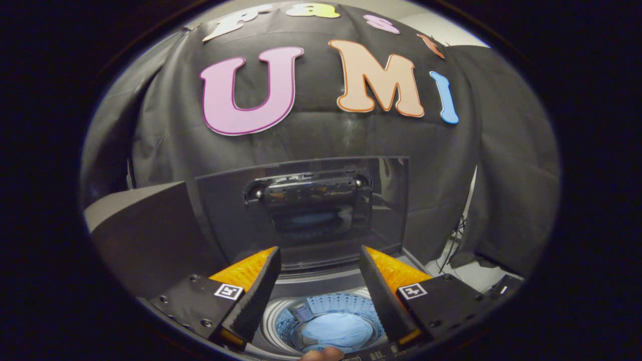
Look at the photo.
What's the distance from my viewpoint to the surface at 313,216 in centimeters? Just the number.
26.7
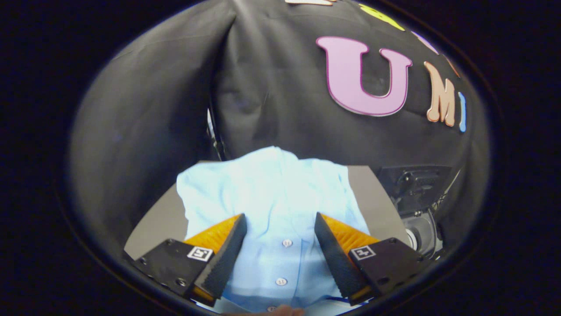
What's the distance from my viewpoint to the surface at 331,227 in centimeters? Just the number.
11.1
